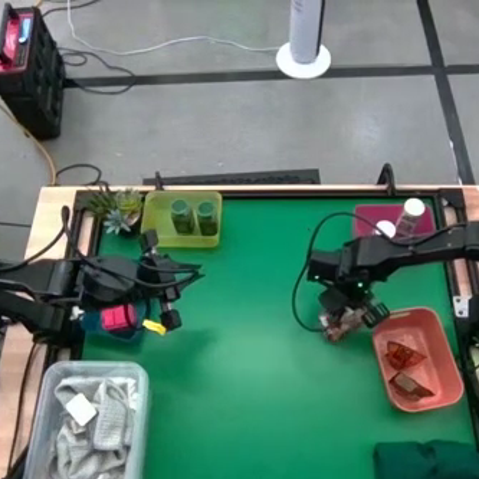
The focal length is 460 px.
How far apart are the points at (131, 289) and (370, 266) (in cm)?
41.0
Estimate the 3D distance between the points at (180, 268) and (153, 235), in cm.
7.8
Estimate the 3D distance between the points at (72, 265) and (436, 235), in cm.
58.9
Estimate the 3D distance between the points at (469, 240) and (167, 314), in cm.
50.2
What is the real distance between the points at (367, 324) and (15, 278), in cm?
65.5
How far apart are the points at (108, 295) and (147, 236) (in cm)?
14.4
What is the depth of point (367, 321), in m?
0.947
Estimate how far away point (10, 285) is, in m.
0.715
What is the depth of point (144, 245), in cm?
81.2
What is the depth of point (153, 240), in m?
0.804
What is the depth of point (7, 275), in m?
0.715
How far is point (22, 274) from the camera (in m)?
0.721
